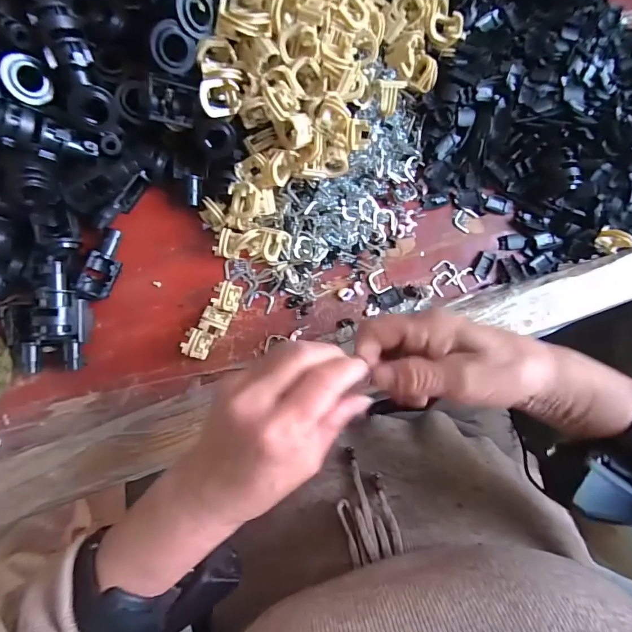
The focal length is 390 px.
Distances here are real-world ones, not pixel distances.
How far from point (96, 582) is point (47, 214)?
23.0 centimetres

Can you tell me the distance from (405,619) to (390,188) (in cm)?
28.7

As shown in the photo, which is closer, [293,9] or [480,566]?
[480,566]

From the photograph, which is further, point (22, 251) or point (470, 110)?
point (470, 110)

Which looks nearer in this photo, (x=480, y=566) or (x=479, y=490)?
(x=480, y=566)

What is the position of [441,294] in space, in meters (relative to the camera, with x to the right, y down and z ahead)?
(0.106, -0.018, 0.329)

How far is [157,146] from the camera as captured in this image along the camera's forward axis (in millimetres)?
280

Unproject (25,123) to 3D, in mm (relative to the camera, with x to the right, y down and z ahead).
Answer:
(-170, -113, 224)

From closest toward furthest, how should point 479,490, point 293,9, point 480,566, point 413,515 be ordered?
1. point 480,566
2. point 293,9
3. point 413,515
4. point 479,490

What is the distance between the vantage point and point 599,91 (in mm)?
312

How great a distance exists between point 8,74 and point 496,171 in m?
0.35

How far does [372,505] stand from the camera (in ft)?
0.96

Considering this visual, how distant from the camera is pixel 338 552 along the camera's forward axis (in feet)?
0.89

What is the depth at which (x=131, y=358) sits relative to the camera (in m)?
0.30

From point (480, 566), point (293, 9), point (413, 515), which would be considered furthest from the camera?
point (413, 515)

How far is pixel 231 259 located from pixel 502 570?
26.2 centimetres

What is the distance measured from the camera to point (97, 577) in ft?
0.67

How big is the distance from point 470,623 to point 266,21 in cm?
34.6

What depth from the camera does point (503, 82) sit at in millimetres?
307

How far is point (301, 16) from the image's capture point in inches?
10.13

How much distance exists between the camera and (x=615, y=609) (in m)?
0.18

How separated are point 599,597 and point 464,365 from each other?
0.12 metres

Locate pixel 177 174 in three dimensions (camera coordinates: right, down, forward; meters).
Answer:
(-0.104, -0.106, 0.289)
